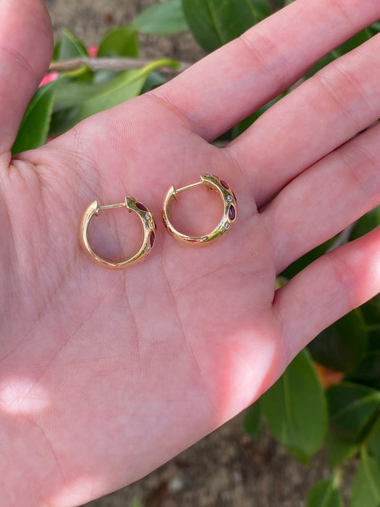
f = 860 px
(1) Ignore everything else; how wide is the gold hoop earring near (145, 225)?
Solution: roughly 0.017 m
(2) From the camera, how far is the plant stem near (113, 64)?
Solution: I'd estimate 0.277 m.
(3) From the gold hoop earring near (145, 225), how far is the green leaf near (98, 95)?
Solution: Just about 0.062 m.
(4) When you look at this picture and think about how far things are from the camera, which would you say is nearer, the gold hoop earring near (145, 225) or the green leaf near (98, 95)?
Solution: The gold hoop earring, I think.
